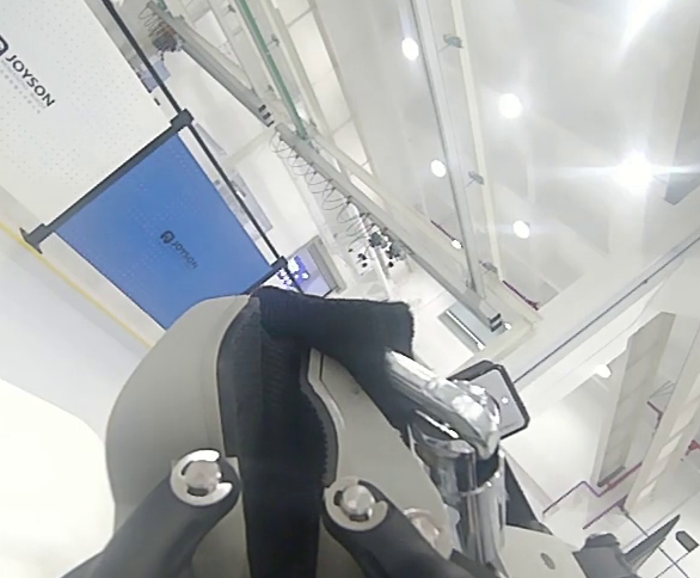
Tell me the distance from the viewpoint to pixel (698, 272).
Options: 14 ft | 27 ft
14 ft
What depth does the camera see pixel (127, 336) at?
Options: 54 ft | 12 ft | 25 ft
12 ft
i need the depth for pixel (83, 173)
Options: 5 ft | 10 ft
10 ft
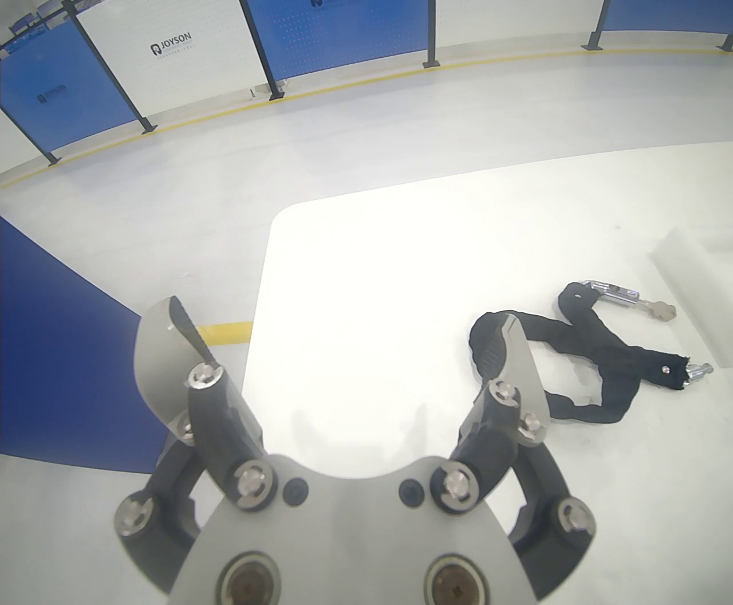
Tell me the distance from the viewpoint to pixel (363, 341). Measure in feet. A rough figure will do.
1 ft
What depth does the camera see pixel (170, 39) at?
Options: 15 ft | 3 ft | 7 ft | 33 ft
7 ft
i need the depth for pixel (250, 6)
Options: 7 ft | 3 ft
7 ft
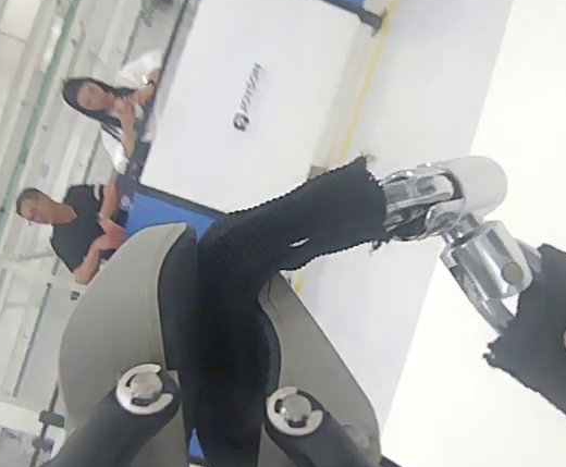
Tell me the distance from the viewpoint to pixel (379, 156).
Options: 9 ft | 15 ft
9 ft
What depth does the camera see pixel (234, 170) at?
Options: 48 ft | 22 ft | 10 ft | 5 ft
10 ft
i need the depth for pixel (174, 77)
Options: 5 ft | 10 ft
10 ft
